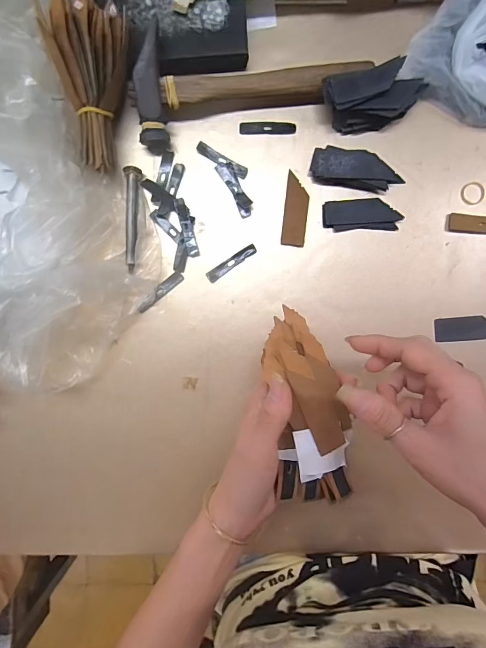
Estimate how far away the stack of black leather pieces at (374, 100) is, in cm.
33.1
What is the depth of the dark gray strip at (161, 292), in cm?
34.8
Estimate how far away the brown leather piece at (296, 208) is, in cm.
34.8
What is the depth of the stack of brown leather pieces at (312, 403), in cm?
28.0
